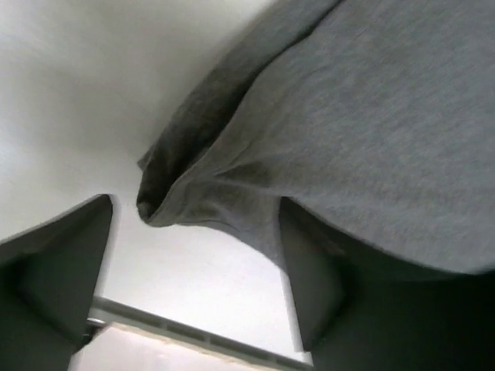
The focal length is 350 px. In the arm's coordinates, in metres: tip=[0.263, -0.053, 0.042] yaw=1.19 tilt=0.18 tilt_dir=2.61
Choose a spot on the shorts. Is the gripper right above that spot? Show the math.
Shorts: pixel (195, 188)
Where the gripper would land: (193, 176)
Offset right in the picture: about 0.000 m
Offset up in the picture: about -0.011 m
Picture right, in the arm's axes = (cos(yaw), sin(yaw)) = (cos(1.19), sin(1.19)) = (0.372, 0.928)
Picture up, in the arm's axes = (-sin(yaw), cos(yaw)) = (-0.928, 0.372)
Move = offset right * picture right + offset up * picture up = 0.000 * (0.372, 0.928) + (-0.011) * (-0.928, 0.372) = (0.010, -0.004) m
New position = tip + move = (0.263, -0.053) + (0.010, -0.004) = (0.273, -0.057) m
Length of the move = sqrt(0.010^2 + (-0.004)^2) = 0.011 m
Lined up (within 0.02 m)? 0.011 < 0.02, so yes
